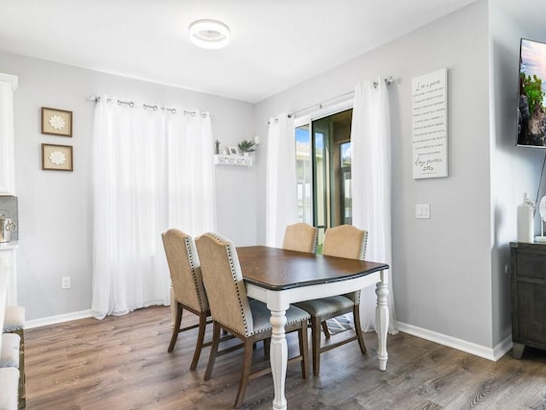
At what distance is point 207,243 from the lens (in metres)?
2.09

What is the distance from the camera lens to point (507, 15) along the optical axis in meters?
2.69

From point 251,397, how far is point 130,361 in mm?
1074

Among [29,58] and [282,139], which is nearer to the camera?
[29,58]

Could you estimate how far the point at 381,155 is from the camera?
312 cm

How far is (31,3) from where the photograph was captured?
2.55m

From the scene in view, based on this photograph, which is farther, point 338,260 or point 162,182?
point 162,182

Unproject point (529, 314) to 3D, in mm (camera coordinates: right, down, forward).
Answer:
(1801, 769, 2455)

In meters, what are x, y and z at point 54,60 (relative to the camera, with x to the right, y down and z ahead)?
(-2.16, -1.43, 3.52)

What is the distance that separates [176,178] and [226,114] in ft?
3.87

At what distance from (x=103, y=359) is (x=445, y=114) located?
3.22m

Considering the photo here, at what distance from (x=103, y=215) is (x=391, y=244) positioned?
9.42 ft

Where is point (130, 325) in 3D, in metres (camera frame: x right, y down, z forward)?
(-1.37, 1.16, 3.44)

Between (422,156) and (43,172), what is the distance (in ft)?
11.6

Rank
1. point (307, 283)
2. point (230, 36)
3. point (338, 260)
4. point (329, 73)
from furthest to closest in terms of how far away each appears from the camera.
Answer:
point (329, 73) > point (230, 36) > point (338, 260) > point (307, 283)

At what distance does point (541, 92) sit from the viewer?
2.64m

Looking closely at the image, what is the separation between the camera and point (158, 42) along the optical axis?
10.3ft

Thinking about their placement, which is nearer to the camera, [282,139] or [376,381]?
[376,381]

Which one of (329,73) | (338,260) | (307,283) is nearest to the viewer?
(307,283)

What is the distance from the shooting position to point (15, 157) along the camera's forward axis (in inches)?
133

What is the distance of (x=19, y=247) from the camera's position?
3.39 meters

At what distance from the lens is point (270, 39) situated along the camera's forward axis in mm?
3134

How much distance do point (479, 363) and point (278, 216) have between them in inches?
99.6
